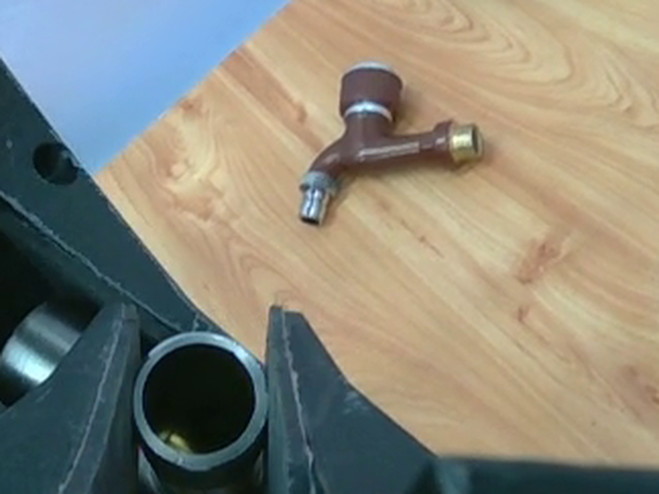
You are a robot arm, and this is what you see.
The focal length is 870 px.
- Which sits further from the lens, the spot at pixel (308, 415) or the spot at pixel (468, 488)?
= spot at pixel (308, 415)
- Depth reading at the spot at pixel (318, 301), in inches? A rough figure will do. Just the number.
= 20
- What's the depth of the spot at pixel (354, 279) in this frame, in inches? A rough figure will do. Just the number.
= 20
